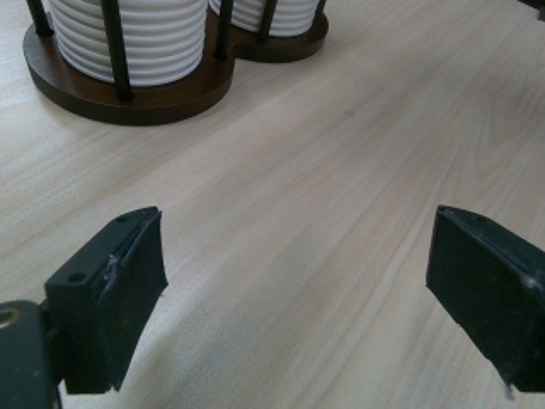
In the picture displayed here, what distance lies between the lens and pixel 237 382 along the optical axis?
11.7 cm

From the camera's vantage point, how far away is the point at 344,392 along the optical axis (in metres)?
0.123

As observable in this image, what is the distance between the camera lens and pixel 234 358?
12.2 cm

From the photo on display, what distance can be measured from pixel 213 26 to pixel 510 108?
0.733ft

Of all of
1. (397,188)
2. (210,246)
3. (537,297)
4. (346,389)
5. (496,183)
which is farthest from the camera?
(496,183)

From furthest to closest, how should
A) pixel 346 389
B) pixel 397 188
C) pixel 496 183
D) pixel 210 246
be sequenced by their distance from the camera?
pixel 496 183, pixel 397 188, pixel 210 246, pixel 346 389

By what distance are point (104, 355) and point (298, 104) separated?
0.183 metres

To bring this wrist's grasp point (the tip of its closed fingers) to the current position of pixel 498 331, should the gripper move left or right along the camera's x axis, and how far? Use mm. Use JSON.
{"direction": "right", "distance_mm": 37}

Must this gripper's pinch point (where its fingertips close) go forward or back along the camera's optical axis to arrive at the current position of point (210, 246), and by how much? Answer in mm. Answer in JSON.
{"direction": "forward", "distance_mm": 32}

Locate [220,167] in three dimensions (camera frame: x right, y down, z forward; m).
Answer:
(-0.024, -0.017, 0.173)

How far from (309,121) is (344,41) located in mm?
111

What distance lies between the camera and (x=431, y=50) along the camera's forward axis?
0.312m

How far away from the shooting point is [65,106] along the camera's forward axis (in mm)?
170

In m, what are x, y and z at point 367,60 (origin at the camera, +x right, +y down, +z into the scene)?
(0.069, -0.105, 0.272)

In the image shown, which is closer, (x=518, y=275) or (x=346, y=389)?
(x=518, y=275)

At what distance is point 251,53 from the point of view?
23.1 cm

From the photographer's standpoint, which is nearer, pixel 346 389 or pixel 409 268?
pixel 346 389

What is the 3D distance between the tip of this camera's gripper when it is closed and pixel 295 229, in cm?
4.7

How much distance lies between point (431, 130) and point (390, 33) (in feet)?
0.411

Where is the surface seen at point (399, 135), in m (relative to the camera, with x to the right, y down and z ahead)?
(0.076, -0.041, 0.223)

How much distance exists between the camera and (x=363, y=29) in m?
0.304

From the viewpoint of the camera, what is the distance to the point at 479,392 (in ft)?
0.441

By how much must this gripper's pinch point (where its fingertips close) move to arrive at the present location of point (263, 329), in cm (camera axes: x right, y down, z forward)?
(-0.9, 3.6, 1.6)

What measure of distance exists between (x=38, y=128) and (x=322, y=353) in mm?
153

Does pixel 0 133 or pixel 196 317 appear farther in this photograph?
pixel 0 133

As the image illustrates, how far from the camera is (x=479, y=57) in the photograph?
327 mm

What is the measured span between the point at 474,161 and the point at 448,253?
0.165m
